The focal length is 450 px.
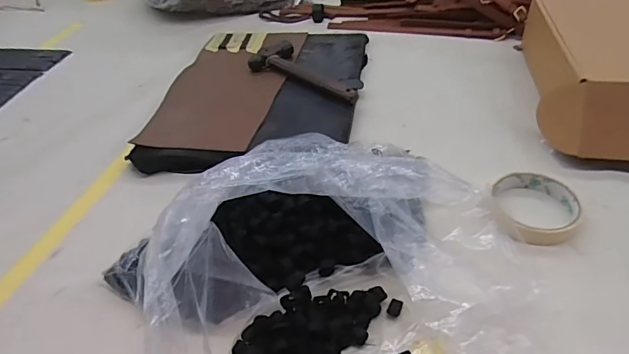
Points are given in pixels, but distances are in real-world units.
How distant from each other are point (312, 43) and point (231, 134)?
273 millimetres

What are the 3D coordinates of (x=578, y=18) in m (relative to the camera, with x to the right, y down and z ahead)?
(0.444, -0.267, 0.750)

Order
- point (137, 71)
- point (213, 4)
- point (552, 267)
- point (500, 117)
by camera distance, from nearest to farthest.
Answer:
point (552, 267) < point (500, 117) < point (137, 71) < point (213, 4)

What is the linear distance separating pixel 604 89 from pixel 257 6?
667 mm

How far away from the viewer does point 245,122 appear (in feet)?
1.97

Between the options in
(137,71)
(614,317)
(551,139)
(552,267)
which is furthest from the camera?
(137,71)

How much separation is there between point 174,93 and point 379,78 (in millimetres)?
307

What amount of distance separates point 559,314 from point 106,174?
49.7 cm

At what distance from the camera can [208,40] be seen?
792mm

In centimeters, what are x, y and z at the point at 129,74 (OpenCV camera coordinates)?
(-29.7, -16.4, 71.5)

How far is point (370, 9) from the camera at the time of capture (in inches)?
34.50

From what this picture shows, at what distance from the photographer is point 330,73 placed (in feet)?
2.20

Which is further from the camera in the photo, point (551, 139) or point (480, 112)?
point (480, 112)

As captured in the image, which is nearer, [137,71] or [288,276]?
[288,276]

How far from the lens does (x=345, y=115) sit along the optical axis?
1.921 ft

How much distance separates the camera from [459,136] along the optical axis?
0.56m

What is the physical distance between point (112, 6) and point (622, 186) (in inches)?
38.89

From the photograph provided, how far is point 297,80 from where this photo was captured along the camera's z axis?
0.66m

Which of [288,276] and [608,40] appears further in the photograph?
[608,40]

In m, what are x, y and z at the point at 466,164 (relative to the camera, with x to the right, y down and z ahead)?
(0.178, -0.015, 0.520)

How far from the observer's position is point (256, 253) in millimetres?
396

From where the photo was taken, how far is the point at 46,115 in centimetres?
65.5
